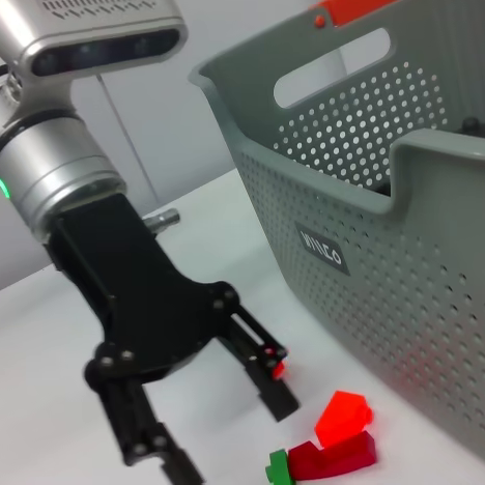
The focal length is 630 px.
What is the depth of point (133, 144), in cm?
76.4
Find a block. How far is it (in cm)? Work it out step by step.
Pixel: (337, 439)
Endpoints: (314, 429), (367, 403)
Apparent size = √((367 − 314)² + (429 − 403)²) = 59 px
True size ≈ 3.3 cm
Distance from the camera = focal length × true size ÷ apparent size = 630 × 3.3 ÷ 59 = 35.2 cm
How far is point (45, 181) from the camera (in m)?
0.31
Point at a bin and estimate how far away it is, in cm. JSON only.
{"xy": [474, 298], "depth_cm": 22.7}
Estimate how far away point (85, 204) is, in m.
0.32
